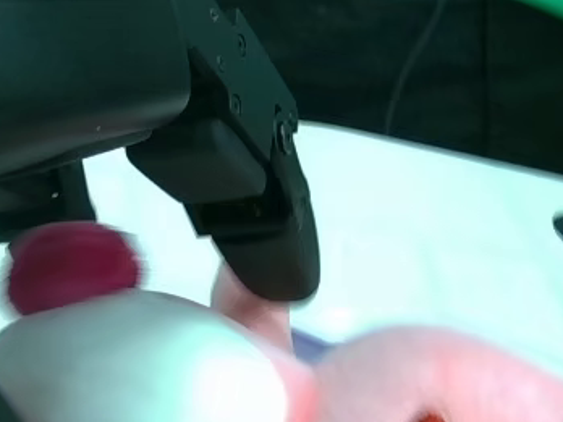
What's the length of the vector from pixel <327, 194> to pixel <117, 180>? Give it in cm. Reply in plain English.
~14.0 centimetres

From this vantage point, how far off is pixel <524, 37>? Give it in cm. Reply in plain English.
Approximately 76.4 centimetres.

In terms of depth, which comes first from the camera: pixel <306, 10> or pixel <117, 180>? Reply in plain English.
Pixel <117, 180> is closer.

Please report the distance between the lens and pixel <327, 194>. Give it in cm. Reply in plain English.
Depth: 43.4 centimetres.

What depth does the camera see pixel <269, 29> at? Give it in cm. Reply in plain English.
Roughly 73.3 centimetres from the viewpoint.

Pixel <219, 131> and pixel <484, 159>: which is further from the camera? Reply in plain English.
Pixel <484, 159> is farther.

